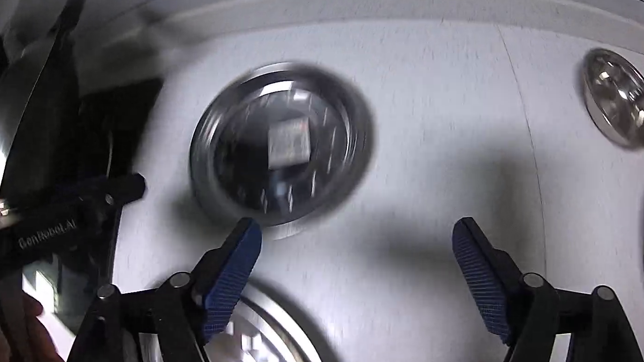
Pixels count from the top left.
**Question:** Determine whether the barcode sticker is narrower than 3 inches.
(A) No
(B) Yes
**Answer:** B

